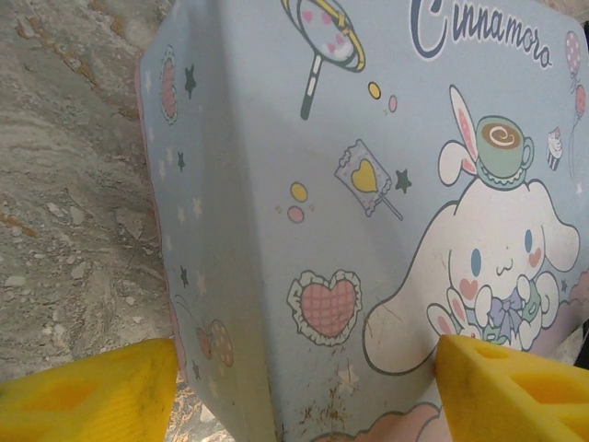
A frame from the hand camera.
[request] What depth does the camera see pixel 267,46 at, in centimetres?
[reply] 6.5
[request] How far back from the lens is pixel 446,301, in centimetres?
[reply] 9.5
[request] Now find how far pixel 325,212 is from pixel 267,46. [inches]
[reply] 1.3
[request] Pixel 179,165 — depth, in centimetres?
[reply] 8.9
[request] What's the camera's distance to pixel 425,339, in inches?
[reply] 3.5
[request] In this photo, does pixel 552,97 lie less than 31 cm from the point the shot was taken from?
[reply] yes
